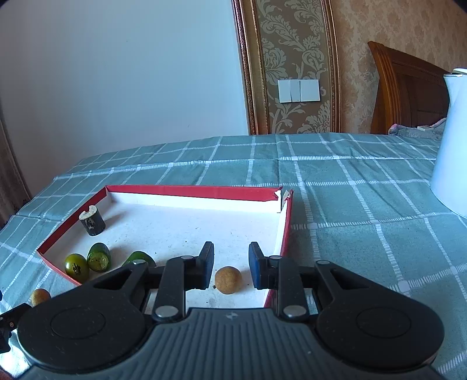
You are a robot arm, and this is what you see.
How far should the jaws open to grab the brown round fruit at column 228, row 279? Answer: Close to 2.5 cm.
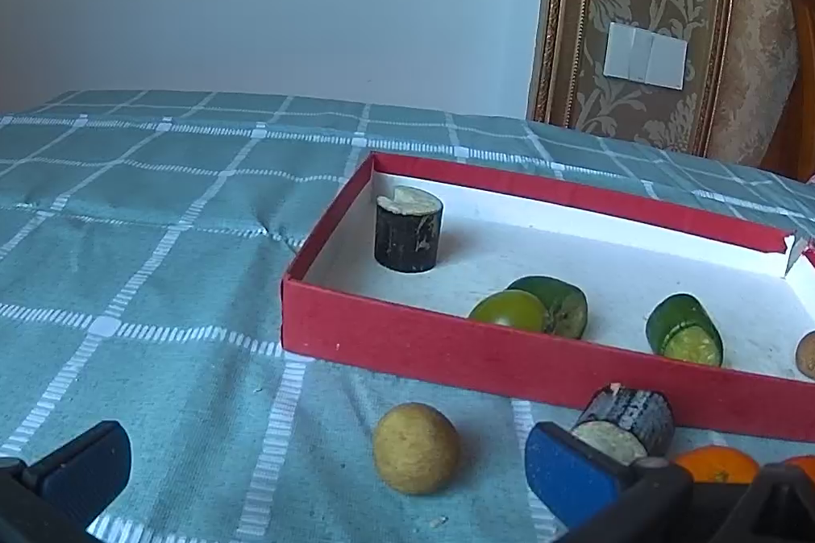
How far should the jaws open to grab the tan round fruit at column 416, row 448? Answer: Close to 2.7 cm.
